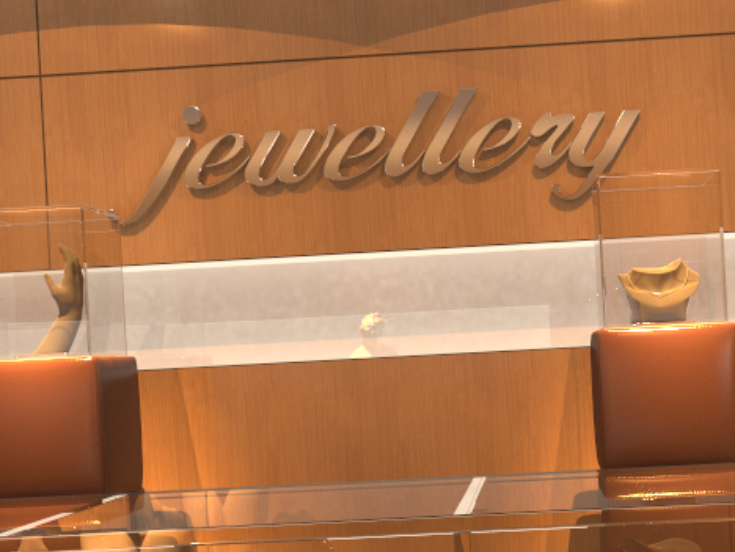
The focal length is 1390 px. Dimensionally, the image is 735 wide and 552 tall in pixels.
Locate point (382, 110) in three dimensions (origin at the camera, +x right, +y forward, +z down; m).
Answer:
(0.06, 5.37, -0.63)

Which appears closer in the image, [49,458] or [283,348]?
[49,458]

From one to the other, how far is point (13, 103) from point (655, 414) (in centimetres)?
279

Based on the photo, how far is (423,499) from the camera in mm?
2023

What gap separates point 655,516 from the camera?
5.77 ft

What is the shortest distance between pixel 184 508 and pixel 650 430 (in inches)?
101

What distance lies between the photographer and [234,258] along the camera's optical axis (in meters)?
5.41

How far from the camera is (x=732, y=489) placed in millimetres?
1892

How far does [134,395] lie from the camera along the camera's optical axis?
4963 mm

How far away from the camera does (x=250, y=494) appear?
2.27 meters

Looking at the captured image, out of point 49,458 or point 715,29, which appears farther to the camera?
point 715,29

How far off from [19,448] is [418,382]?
1493 millimetres

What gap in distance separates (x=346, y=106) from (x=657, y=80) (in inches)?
46.6

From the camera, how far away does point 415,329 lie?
5.31m

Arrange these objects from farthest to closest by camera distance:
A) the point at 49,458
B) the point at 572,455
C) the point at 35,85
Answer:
the point at 35,85, the point at 572,455, the point at 49,458

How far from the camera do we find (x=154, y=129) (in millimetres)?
5479

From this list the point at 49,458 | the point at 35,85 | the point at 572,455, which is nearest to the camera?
the point at 49,458

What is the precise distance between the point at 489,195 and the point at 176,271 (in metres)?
1.23

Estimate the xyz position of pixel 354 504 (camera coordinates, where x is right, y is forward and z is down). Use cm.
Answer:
(-2, 202, 33)

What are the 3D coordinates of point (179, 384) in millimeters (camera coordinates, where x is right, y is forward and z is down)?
(-717, 5414, 419)

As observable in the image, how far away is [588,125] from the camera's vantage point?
5.23m

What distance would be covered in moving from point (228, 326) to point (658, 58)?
1.93m
